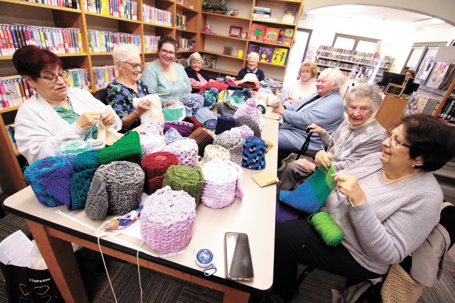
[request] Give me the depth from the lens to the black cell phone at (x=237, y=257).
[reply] 67.9 centimetres
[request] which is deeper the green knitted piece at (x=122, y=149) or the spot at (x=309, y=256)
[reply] the spot at (x=309, y=256)
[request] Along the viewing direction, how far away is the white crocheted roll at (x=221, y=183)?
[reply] 79.6 centimetres
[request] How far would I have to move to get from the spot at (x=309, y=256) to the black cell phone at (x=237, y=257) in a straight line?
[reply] 45.0 centimetres
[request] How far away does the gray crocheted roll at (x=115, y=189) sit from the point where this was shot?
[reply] 70.6 centimetres
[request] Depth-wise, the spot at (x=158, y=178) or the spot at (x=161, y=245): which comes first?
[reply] the spot at (x=161, y=245)
